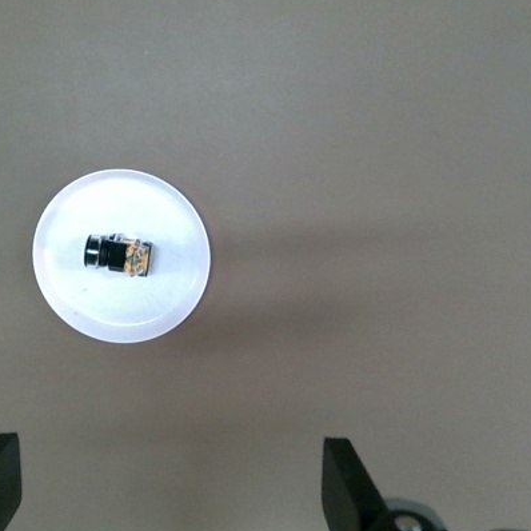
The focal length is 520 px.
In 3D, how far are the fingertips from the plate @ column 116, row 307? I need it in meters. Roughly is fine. approx 0.41 meters
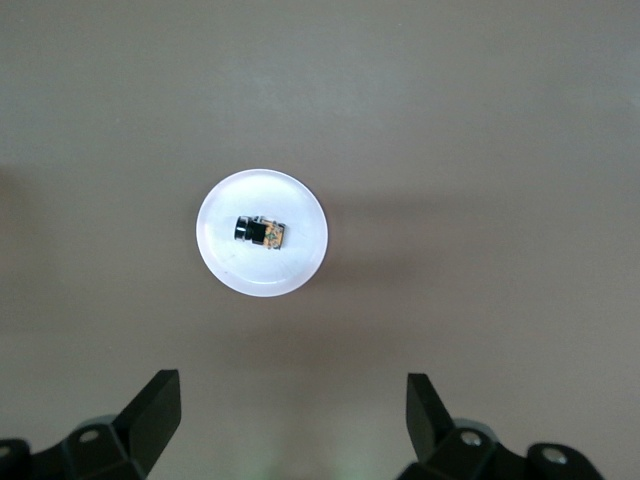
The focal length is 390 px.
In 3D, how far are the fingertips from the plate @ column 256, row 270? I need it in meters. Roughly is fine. approx 0.42 meters
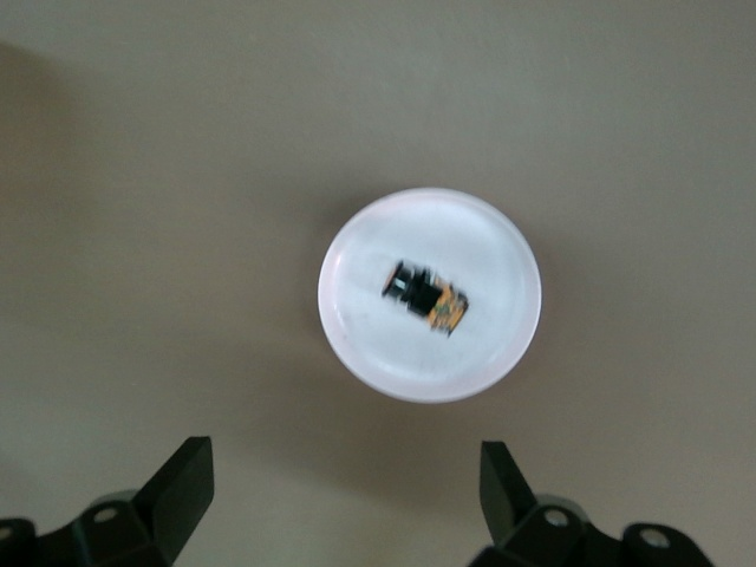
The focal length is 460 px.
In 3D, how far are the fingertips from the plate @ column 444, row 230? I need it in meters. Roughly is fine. approx 0.24 meters
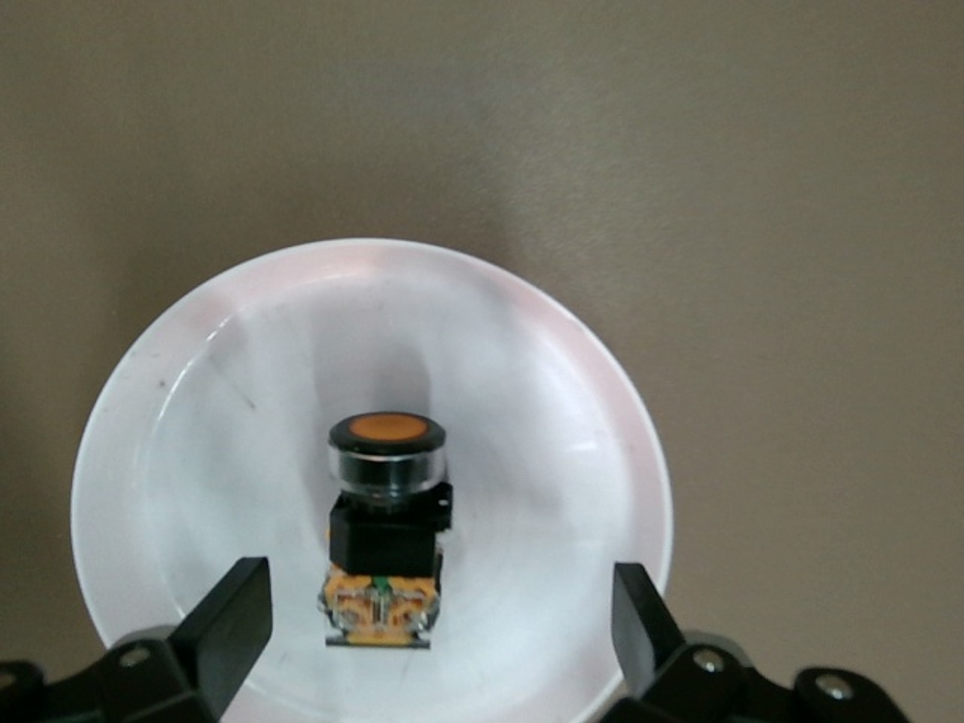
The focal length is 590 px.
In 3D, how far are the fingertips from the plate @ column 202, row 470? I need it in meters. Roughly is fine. approx 0.09 meters
